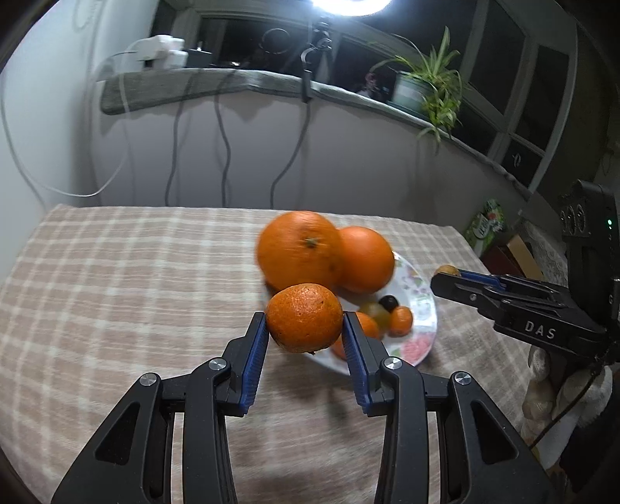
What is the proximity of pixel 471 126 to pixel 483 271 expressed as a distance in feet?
5.24

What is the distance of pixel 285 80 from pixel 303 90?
42 millimetres

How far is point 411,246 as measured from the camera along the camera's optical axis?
0.36m

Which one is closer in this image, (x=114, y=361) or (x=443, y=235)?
(x=114, y=361)

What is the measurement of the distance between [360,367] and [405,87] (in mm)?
660

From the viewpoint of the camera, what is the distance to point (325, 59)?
87.2cm

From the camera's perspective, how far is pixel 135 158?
1.223 ft

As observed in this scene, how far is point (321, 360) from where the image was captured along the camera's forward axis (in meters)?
0.15

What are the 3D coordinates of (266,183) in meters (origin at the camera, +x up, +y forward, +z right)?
(0.163, 0.504, -0.086)

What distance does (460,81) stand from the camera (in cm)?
38.3

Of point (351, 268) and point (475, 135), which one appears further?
point (475, 135)

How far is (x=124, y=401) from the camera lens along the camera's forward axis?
0.05m

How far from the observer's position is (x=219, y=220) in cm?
29.6

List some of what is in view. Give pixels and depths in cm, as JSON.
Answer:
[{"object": "potted plant", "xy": [422, 85], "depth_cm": 42.6}, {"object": "flowered white plate", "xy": [420, 294], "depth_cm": 23.8}, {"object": "small tangerine", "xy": [304, 317], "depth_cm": 10.1}]

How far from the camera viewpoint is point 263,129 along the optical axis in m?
0.42

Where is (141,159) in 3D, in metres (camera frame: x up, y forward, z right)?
(0.205, 0.380, -0.342)

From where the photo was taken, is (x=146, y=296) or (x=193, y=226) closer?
(x=146, y=296)

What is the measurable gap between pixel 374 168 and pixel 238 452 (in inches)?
22.83
